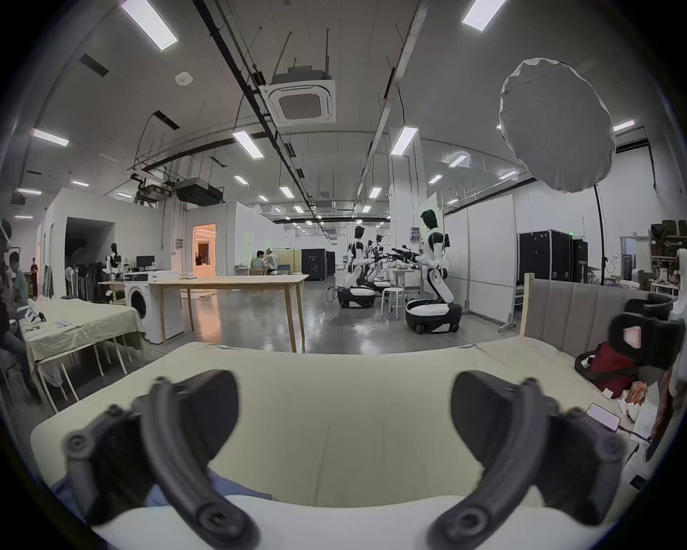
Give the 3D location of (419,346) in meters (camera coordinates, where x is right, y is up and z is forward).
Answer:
(0.819, -0.758, 2.012)

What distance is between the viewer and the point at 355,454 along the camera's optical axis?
34.8 centimetres

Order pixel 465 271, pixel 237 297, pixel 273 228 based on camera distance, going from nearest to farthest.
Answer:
1. pixel 465 271
2. pixel 237 297
3. pixel 273 228

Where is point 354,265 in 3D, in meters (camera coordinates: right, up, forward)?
(0.191, 0.189, 3.777)

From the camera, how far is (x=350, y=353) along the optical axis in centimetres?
194.4

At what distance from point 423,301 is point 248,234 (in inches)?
262.62

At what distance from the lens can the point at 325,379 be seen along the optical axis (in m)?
0.71

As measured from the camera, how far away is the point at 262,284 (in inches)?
64.44

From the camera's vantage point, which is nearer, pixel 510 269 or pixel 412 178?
pixel 510 269

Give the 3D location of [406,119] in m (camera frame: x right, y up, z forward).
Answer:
(1.849, 4.600, 4.654)

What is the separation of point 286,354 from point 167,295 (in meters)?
2.01

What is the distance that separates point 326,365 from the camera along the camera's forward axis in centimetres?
82.5

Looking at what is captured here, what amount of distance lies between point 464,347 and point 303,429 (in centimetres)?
87.6

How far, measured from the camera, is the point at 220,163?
6.48 meters

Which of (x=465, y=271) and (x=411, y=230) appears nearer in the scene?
(x=465, y=271)

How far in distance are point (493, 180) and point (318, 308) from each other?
908.0cm

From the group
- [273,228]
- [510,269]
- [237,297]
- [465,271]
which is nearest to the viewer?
[510,269]

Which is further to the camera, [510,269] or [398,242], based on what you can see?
[398,242]

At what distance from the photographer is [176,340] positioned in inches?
73.71

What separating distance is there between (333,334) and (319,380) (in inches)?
71.95

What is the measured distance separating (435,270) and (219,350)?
235.2cm

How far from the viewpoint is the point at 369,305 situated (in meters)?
3.80

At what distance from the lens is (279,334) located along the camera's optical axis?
250.4cm
